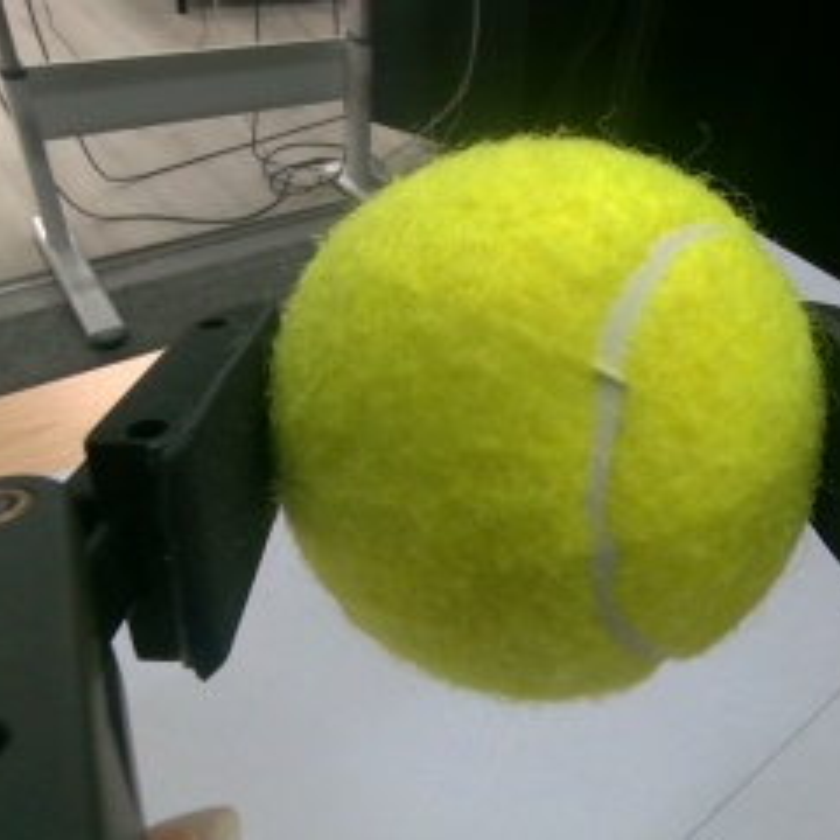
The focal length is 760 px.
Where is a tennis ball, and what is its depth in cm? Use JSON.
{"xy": [544, 376], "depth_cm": 7.7}
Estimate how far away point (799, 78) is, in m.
1.266
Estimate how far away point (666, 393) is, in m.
0.078
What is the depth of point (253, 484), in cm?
9.5
